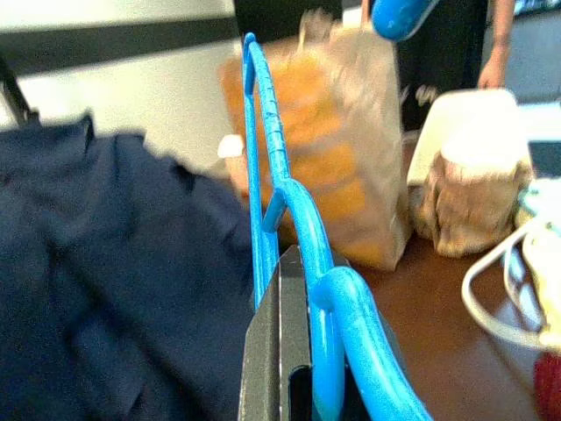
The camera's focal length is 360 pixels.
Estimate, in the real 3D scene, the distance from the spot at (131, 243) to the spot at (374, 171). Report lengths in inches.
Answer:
Around 10.5 inches.
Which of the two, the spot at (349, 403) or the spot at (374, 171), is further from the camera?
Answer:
The spot at (374, 171).
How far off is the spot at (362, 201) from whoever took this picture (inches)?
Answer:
Around 16.2 inches.
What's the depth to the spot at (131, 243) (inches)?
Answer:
Around 12.1 inches.
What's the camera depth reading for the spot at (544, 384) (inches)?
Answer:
Around 10.3 inches.
